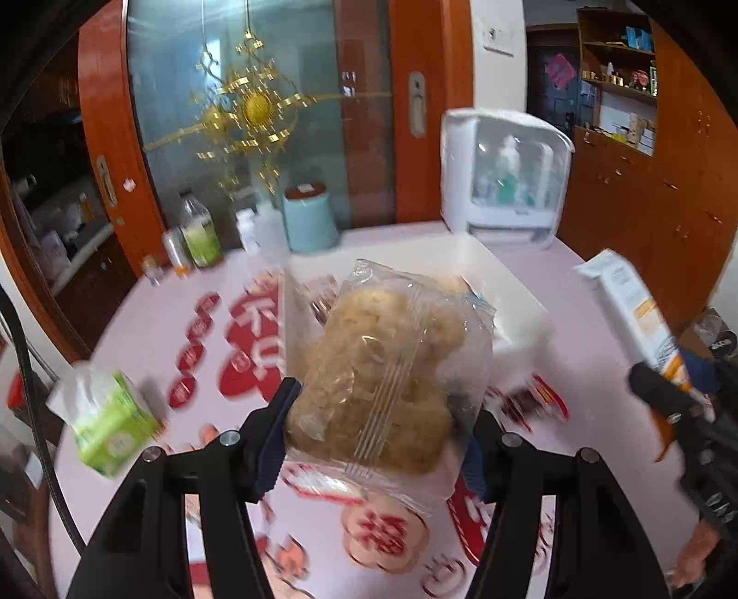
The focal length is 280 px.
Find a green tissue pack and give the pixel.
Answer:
[104, 424]

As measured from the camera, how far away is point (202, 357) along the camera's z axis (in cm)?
39.1

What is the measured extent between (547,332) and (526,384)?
0.270 ft

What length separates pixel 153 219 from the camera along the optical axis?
534 mm

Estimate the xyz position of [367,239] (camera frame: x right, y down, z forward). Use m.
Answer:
(0.001, -0.164, 0.627)

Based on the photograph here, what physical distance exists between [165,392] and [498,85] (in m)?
0.911

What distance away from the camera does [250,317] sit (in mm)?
454

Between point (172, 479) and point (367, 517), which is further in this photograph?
point (367, 517)

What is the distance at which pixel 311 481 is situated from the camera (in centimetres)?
25.2

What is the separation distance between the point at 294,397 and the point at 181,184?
0.692 meters

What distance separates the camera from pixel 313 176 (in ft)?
1.974

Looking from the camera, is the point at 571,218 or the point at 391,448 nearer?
the point at 391,448

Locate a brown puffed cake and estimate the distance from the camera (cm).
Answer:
(388, 373), 8.8 cm

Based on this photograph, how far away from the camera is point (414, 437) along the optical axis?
0.083 m

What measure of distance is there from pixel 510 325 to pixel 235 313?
45.1cm

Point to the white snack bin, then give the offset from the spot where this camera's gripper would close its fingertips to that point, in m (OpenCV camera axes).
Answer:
(512, 295), offset (0.205, -0.058, 0.232)

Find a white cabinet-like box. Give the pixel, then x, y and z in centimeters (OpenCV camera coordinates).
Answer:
(503, 180), at (27.6, -26.7, 48.2)

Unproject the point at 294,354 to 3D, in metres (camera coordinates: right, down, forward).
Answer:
(-0.080, 0.047, 0.308)

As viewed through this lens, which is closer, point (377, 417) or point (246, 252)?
point (377, 417)

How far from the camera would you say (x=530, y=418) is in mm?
281

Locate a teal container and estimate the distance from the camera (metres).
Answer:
[309,217], 0.534 metres

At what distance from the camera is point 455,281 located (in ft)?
1.537
